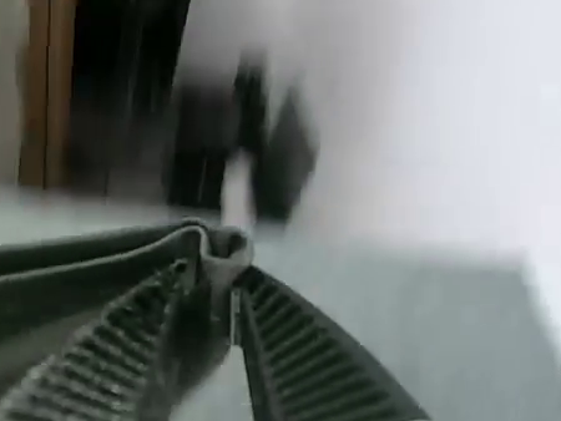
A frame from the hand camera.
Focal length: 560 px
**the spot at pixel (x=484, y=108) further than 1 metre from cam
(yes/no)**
no

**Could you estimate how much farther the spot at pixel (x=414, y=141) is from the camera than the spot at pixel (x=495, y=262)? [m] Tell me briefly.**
Roughly 0.238 metres farther from the camera.

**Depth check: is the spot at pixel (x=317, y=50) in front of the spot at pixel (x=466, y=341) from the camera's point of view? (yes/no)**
no

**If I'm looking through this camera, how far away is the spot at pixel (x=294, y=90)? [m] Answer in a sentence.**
The depth is 1.292 metres.

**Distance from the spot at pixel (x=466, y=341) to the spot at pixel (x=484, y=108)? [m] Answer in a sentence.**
The distance is about 0.315 metres.

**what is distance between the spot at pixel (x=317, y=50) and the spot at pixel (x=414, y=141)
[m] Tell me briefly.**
Roughly 0.405 metres in a straight line.

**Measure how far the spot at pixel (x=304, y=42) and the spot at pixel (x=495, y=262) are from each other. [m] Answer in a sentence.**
The distance is about 0.757 metres.

